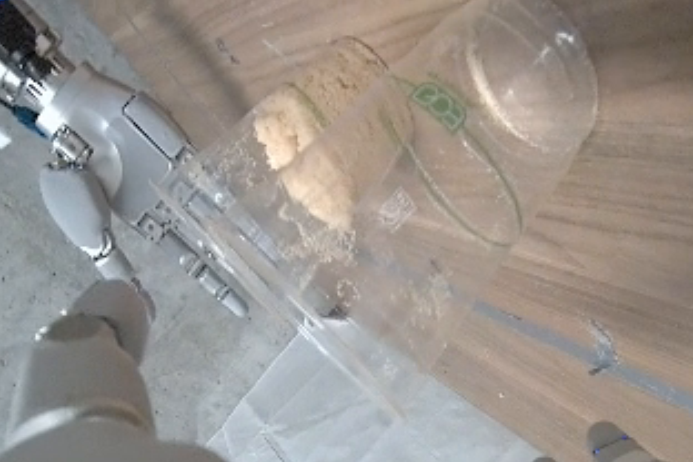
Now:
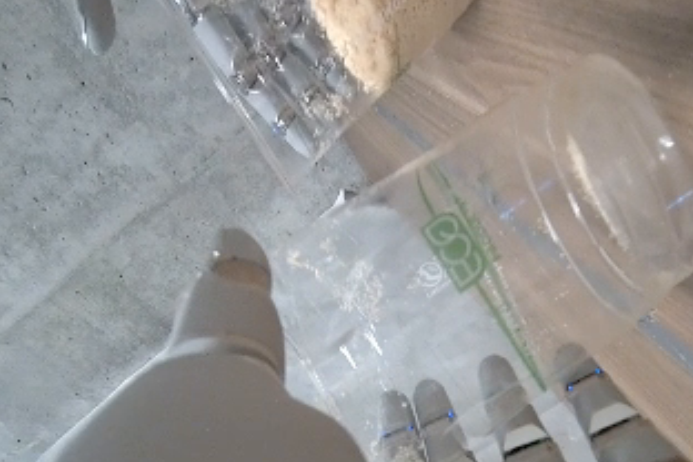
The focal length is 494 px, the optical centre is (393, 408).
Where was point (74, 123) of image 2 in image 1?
[48, 309]
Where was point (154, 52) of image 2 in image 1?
[118, 235]
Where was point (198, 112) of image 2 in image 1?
[163, 277]
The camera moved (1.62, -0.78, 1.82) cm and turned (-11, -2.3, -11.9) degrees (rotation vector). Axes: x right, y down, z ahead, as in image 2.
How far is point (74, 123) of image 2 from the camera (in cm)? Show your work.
Same point in image 1: (48, 309)
Lens distortion: small, but non-square pixels can throw off triangulation
Depth by eye ≈ 77.2 cm
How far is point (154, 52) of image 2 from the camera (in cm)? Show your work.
Same point in image 1: (118, 235)
Lens distortion: small, but non-square pixels can throw off triangulation
Depth by eye ≈ 75.6 cm
